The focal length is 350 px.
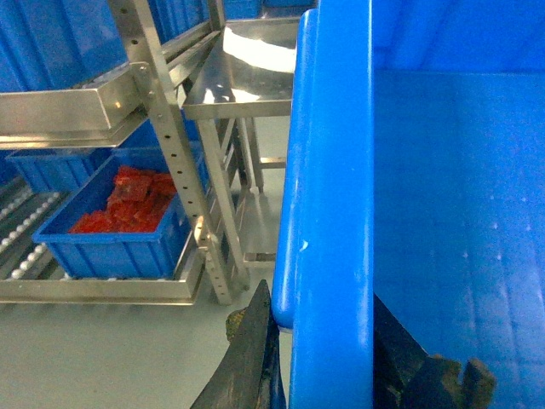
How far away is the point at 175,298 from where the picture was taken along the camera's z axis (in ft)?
3.146

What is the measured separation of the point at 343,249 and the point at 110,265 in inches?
39.02

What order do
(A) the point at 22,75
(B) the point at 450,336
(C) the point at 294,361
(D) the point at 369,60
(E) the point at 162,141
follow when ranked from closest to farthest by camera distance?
(C) the point at 294,361
(D) the point at 369,60
(B) the point at 450,336
(A) the point at 22,75
(E) the point at 162,141

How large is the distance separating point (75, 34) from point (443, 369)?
772 mm

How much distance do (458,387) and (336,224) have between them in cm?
3.8

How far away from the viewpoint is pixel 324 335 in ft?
0.215

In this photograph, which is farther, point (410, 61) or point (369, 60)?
point (410, 61)

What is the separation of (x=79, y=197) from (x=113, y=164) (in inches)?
7.11

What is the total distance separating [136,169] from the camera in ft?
3.873

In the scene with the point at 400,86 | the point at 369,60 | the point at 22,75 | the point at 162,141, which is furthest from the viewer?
the point at 162,141

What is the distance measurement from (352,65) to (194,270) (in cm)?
94.6

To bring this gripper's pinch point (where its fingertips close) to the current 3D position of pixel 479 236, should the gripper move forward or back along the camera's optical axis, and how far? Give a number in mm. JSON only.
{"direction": "forward", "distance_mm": 132}

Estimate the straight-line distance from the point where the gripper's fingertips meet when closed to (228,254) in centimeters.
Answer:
100.1

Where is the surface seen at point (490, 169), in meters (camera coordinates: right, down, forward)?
(0.152, -0.031, 0.248)

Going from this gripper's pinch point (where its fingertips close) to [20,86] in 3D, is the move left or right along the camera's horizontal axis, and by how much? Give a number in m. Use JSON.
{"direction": "left", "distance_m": 0.432}

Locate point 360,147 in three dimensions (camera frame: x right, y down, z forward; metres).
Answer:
(0.018, -0.014, 0.077)

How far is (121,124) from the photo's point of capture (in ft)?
2.137

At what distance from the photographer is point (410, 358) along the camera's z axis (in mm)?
67

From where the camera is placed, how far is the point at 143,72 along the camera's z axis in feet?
2.157

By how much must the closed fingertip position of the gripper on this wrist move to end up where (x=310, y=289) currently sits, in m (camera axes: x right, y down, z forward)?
(-0.003, -0.007, -0.031)

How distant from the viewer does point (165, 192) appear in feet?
3.700

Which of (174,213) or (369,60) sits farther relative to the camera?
(174,213)

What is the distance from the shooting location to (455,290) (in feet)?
0.723

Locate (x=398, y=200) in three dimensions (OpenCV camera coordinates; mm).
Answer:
(83, -8, 242)

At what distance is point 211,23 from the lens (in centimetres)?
109.9

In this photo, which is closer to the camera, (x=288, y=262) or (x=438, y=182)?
(x=288, y=262)

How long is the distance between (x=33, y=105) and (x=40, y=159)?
0.784 m
